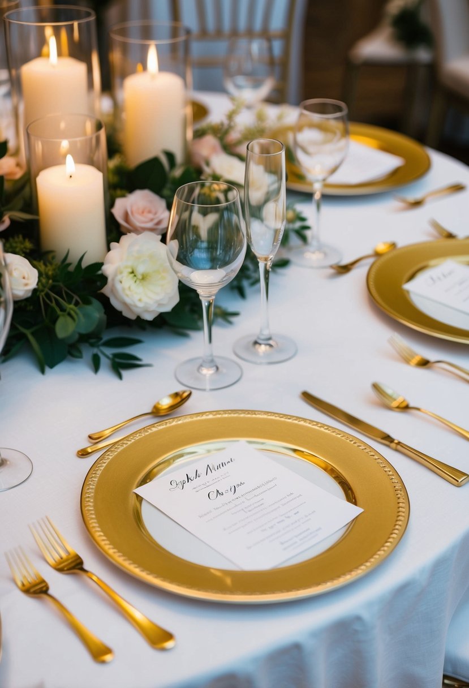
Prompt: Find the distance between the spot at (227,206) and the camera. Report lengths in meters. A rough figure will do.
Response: around 1.2 m

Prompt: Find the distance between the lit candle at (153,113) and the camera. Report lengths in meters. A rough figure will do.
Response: around 1.6 m

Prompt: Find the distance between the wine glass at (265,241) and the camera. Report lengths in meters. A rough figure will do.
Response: around 1.3 m

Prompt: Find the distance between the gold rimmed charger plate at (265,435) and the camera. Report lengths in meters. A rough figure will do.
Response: around 1.2 m

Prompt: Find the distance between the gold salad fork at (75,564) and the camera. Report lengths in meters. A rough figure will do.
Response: around 1.0 m

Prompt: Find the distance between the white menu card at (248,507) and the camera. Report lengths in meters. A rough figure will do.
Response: around 1.1 m

